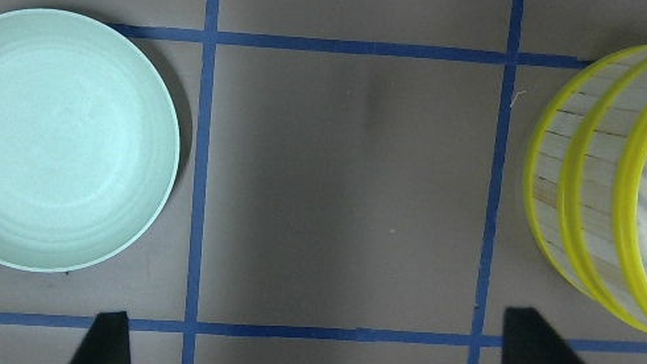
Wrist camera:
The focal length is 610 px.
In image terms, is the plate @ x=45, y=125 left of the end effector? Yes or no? yes
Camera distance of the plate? 48.1 cm
